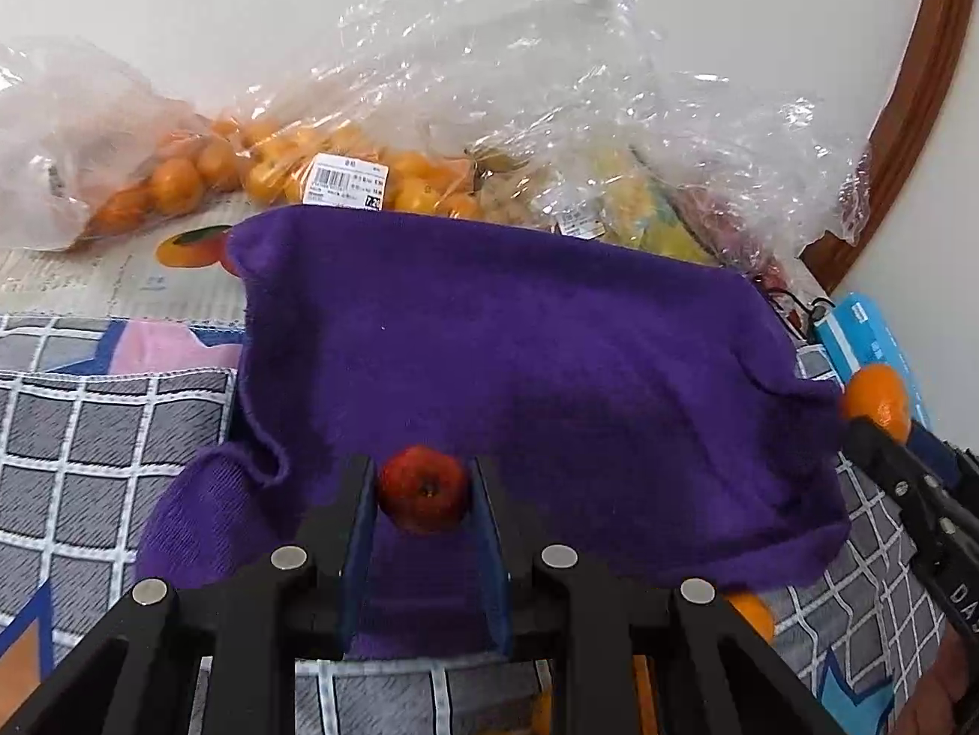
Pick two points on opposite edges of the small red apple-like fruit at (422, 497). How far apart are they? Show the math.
True size ≈ 2.3 cm
Edges: (416, 531), (431, 448)
Apparent size = √((431 - 416)² + (531 - 448)²) = 84 px
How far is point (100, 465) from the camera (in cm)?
16.7
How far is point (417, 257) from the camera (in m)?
0.26
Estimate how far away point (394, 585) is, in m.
0.16
